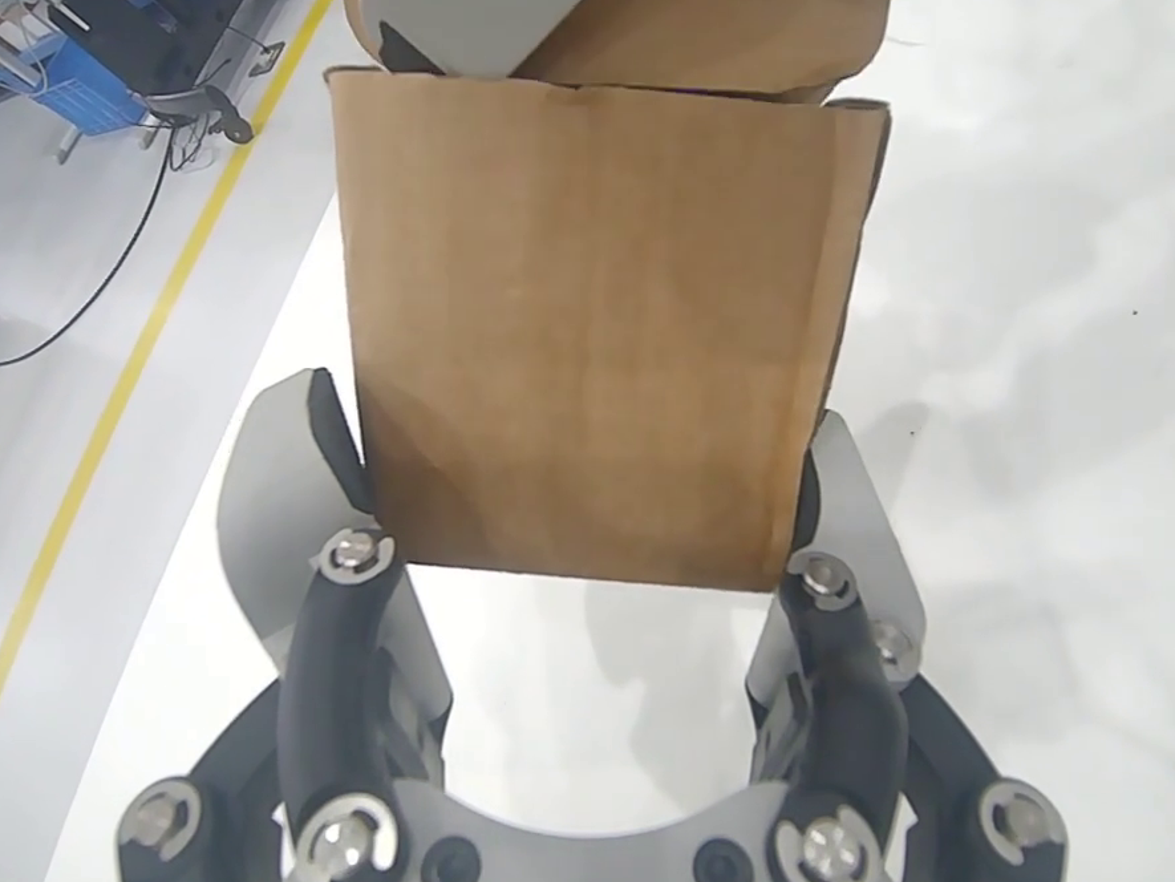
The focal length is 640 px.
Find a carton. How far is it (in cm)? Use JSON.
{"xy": [594, 318], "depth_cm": 10.3}
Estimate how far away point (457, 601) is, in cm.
23.3
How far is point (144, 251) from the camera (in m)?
1.892
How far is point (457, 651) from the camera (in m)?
0.226
